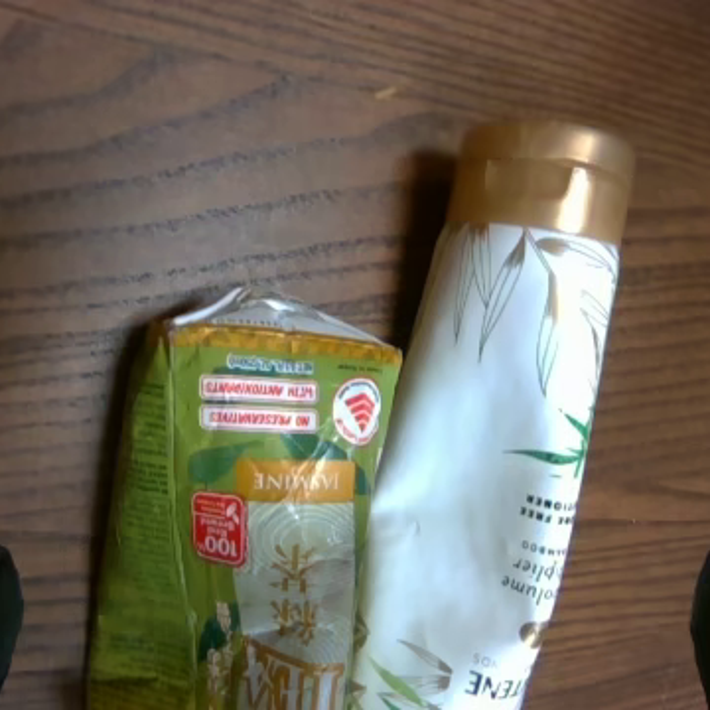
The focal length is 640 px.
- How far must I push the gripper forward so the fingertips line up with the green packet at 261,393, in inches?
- 1.7 in
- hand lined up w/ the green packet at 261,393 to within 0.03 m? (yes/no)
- Yes
